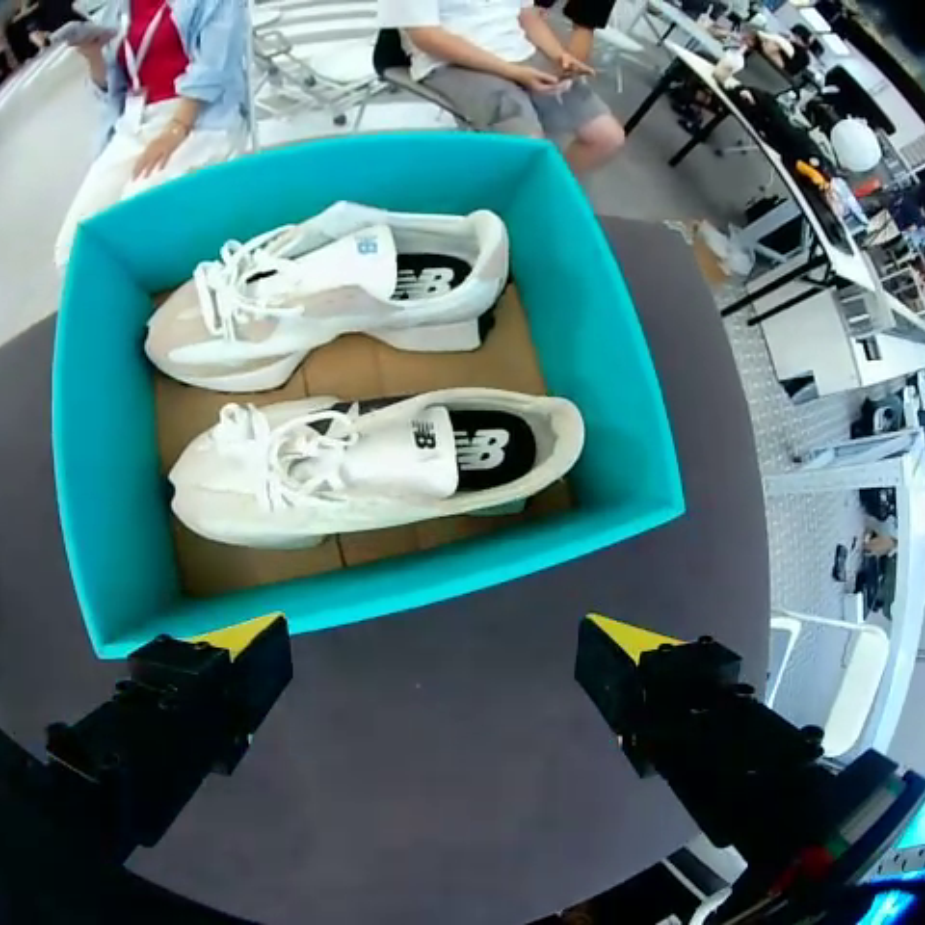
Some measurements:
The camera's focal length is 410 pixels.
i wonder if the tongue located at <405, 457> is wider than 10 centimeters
No
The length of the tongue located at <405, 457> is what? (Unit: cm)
6.3 centimeters
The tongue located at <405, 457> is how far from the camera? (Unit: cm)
23.0 centimeters
